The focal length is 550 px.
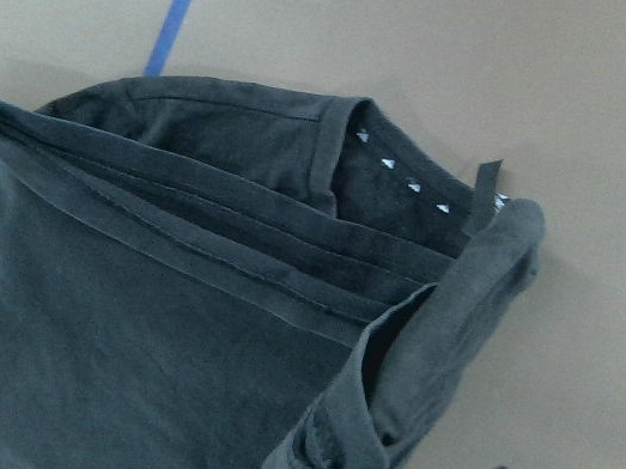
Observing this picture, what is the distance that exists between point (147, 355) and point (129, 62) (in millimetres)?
186

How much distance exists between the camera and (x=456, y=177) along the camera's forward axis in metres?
0.317

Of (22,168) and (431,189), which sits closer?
(431,189)

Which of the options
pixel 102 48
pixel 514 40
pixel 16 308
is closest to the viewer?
pixel 514 40

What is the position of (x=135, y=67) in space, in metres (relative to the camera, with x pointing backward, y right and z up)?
(-0.326, -0.106, 0.100)

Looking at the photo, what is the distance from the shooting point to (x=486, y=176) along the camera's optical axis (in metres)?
0.315

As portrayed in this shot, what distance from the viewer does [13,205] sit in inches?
13.75

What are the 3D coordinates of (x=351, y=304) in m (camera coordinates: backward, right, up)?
(-0.332, 0.023, -0.042)

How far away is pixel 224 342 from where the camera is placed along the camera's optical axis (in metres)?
0.350

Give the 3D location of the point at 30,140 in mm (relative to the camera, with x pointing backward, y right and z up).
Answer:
(-337, -176, 59)

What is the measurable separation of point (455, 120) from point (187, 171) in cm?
15.9

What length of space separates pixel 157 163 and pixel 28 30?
114 millimetres

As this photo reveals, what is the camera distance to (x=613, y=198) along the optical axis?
1.031ft

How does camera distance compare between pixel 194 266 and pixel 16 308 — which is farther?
pixel 16 308

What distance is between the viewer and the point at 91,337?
36.3 cm

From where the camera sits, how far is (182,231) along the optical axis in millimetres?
336

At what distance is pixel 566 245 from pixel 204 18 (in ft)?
0.806

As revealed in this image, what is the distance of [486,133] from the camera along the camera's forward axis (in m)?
0.314

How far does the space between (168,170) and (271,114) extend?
0.237 feet

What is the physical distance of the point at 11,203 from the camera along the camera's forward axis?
0.349 m

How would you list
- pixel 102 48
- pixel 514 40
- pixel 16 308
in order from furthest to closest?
pixel 16 308
pixel 102 48
pixel 514 40

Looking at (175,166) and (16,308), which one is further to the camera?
(16,308)
